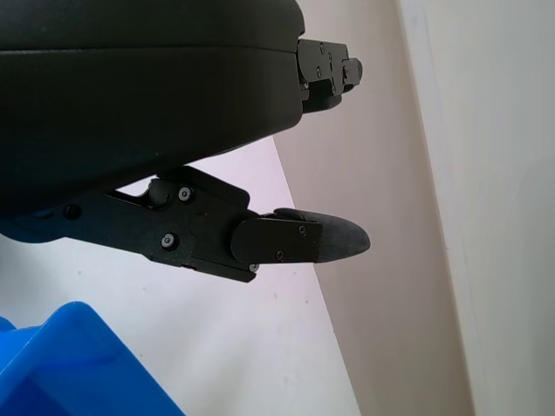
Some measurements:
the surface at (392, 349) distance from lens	614 millimeters
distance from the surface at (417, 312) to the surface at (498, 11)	444 millimeters
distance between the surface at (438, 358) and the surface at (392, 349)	80 millimeters
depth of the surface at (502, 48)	408 millimeters
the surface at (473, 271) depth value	525 millimeters
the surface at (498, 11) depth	395 millimeters
